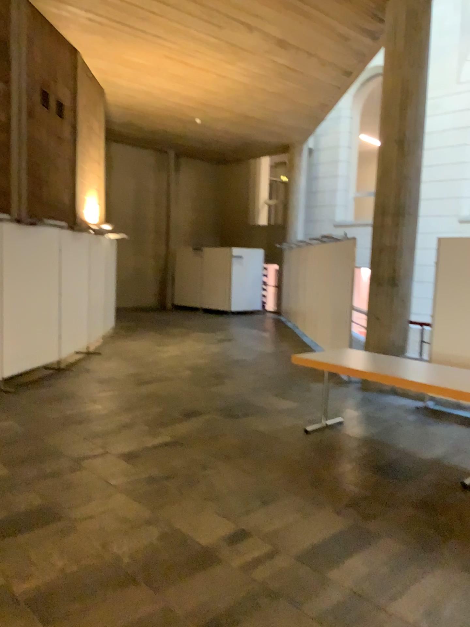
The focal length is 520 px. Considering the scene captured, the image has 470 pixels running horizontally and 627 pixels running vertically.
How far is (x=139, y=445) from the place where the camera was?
4.38m

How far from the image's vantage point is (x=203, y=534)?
3041 mm

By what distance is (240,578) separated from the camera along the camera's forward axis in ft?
8.66

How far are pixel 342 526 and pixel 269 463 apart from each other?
3.37 ft

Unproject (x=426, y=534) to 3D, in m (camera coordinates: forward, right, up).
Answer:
(3.15, 1.16, -1.37)

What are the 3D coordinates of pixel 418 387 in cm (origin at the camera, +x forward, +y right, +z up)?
(404, 143, -62)

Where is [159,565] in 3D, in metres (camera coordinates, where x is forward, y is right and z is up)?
(2.71, -0.39, -1.35)

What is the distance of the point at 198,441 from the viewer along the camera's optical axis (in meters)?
4.54

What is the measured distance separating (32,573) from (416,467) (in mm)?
2942

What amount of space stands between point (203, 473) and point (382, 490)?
4.28 feet

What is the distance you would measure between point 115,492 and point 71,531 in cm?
54

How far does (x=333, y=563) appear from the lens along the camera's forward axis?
9.19 feet

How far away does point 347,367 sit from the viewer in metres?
4.58

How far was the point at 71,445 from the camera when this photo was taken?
4324mm

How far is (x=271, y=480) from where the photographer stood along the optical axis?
12.5 feet

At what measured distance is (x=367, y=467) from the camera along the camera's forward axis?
4141 mm
